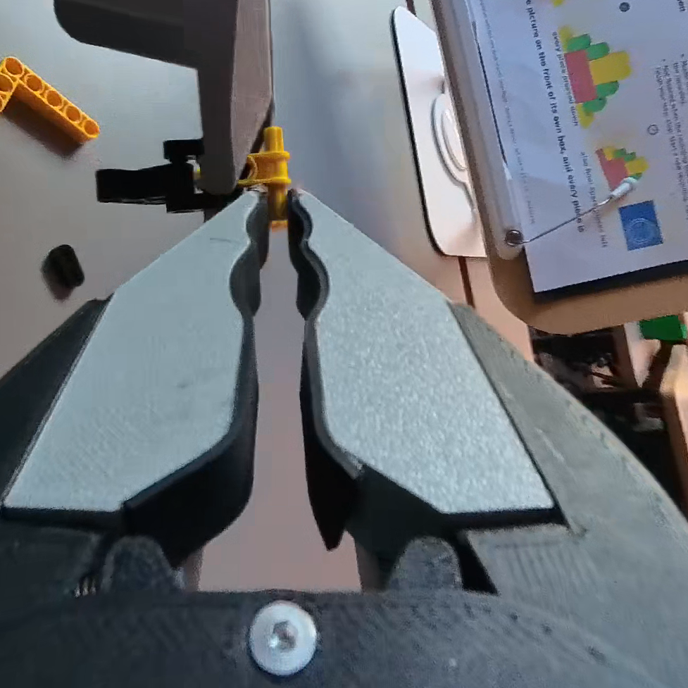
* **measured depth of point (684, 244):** 41.3 centimeters
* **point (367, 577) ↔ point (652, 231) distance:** 29.9 centimeters
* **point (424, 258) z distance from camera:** 45.5 centimeters
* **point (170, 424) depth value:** 7.5 centimeters
